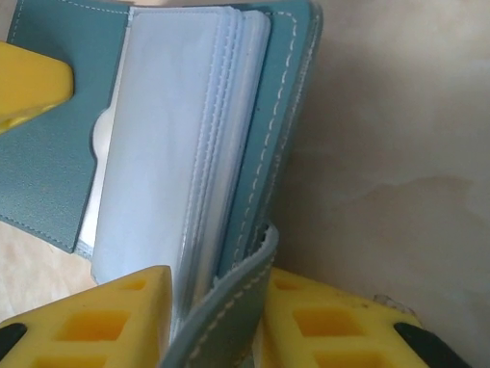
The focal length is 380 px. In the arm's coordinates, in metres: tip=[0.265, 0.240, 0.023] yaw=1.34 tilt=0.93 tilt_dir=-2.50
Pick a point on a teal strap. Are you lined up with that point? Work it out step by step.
Teal strap: at (228, 301)
Spot straight below the gripper: (211, 284)
Gap right in the picture ≈ 0.021 m
Gap up in the picture ≈ 0.005 m (as if seen from straight overhead; perspective puts the point's pixel below the landing spot)
Picture right, in the arm's axes = (cos(yaw), sin(yaw)) = (cos(1.34), sin(1.34)) = (0.229, 0.973)
Picture up, in the arm's axes = (-sin(yaw), cos(yaw)) = (-0.973, 0.229)
Move = gap right · picture right + gap up · picture up = 0.021 · (0.229, 0.973) + 0.005 · (-0.973, 0.229) = (0.000, 0.022) m
Goal = tip + move = (0.265, 0.240) + (0.000, 0.022) = (0.265, 0.262) m
Length of the move = √(0.000² + 0.022²) = 0.022 m
Lined up (within 0.02 m)? 0.022 ≥ 0.02, so no
